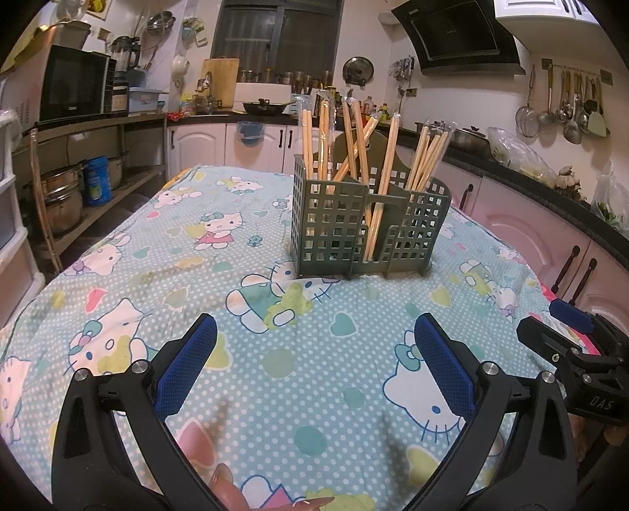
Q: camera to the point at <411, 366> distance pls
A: 17.2 centimeters
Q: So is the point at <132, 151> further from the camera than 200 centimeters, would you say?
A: No
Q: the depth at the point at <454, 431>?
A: 11.7 centimeters
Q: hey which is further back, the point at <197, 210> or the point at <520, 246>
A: The point at <520, 246>
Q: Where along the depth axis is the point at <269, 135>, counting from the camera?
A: 148.4 centimeters
